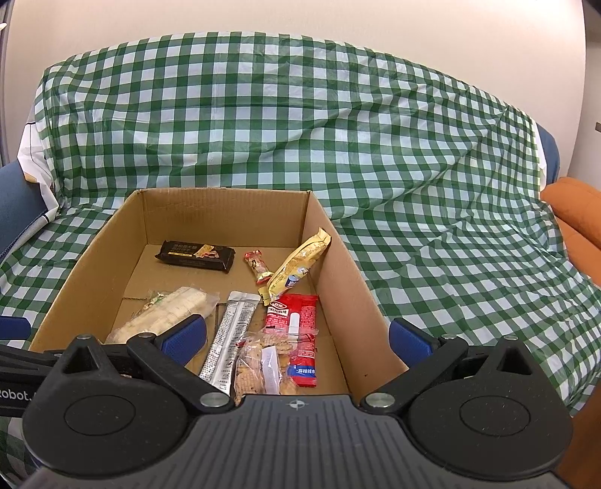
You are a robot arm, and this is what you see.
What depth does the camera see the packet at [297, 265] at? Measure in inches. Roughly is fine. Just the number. 14
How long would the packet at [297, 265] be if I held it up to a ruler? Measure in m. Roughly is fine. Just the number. 0.12
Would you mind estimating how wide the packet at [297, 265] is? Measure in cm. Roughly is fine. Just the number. 3
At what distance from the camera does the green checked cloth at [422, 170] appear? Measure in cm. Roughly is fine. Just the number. 64
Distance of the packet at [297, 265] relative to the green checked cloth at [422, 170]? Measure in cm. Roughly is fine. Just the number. 48
